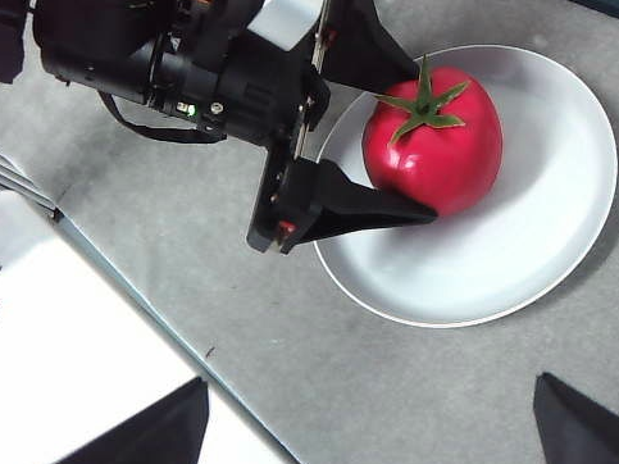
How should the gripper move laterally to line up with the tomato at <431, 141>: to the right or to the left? right
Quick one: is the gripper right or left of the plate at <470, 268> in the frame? left
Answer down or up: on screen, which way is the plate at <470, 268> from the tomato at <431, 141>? down
